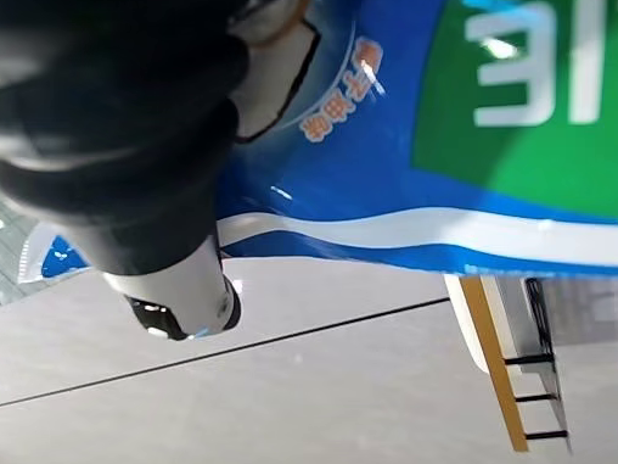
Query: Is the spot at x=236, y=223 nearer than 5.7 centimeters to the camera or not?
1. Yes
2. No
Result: 2.
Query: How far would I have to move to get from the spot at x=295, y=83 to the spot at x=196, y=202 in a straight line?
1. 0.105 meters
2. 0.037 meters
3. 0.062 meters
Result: 2.
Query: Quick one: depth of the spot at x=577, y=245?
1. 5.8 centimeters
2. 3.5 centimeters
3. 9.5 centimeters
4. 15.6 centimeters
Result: 3.
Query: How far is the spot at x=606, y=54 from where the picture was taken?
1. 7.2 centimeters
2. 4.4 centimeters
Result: 1.
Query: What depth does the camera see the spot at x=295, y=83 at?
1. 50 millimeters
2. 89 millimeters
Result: 2.
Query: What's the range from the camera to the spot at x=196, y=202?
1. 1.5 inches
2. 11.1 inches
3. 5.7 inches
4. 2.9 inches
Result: 4.
